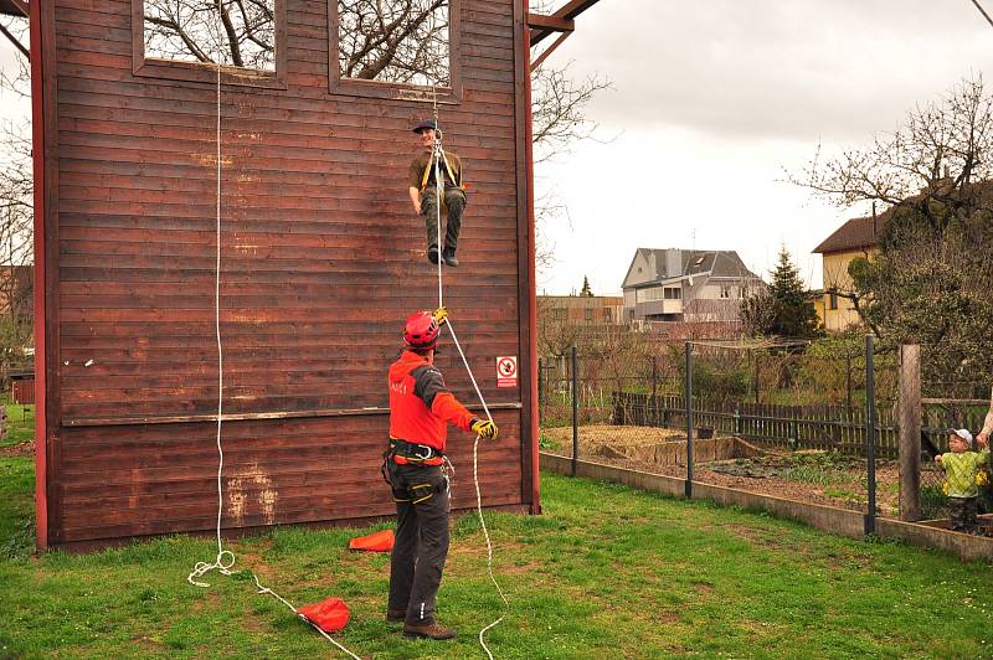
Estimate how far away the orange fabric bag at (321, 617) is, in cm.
649.2
